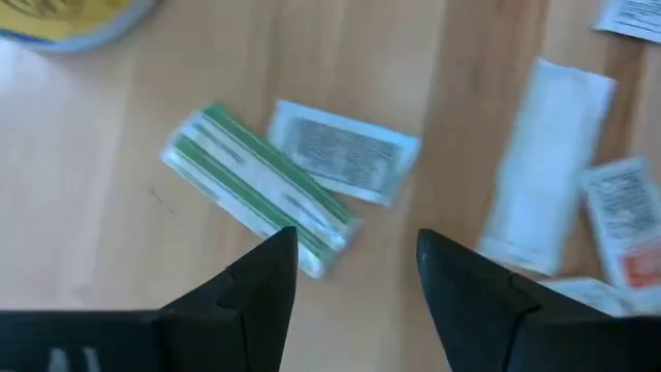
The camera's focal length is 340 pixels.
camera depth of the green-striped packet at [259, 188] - 14.7 centimetres
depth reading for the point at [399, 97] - 14.7 centimetres
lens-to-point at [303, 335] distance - 14.5 centimetres
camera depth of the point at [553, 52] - 14.5 centimetres
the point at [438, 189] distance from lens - 14.5 centimetres
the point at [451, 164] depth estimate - 14.5 centimetres
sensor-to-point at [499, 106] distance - 14.5 centimetres
